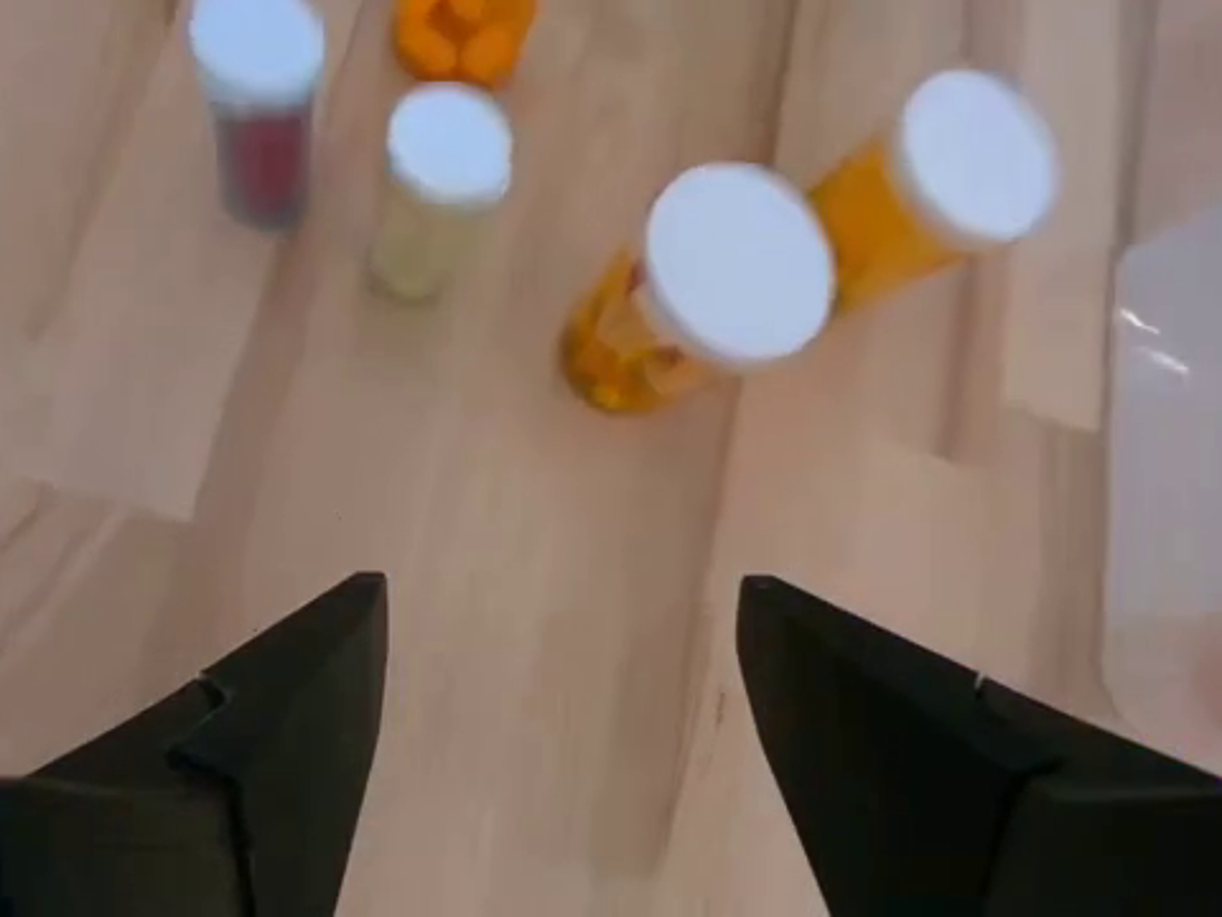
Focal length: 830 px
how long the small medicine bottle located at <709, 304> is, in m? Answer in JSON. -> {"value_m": 0.073}
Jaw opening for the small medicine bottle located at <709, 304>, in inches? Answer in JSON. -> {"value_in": 1.6}
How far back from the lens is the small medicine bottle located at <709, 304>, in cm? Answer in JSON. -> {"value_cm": 17.5}
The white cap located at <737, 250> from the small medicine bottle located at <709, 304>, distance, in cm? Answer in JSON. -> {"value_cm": 1.5}
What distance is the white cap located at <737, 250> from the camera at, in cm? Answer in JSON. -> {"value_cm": 17.9}
